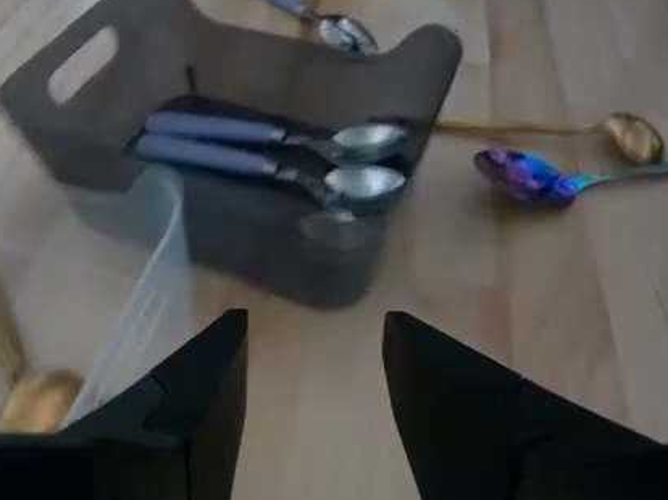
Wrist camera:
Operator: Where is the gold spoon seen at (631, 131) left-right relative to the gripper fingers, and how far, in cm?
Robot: Right: 19.7 centimetres.
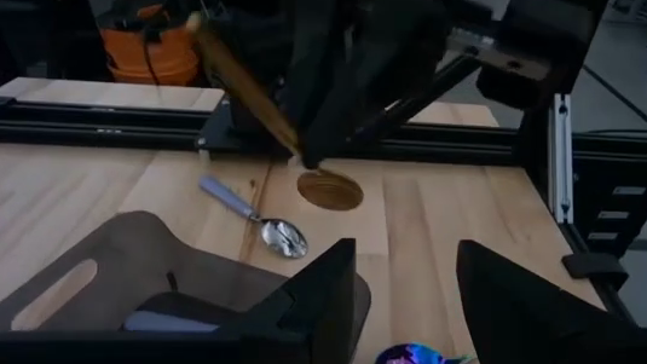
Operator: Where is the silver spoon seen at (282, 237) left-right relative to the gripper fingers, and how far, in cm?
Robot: Left: 10.3 centimetres.
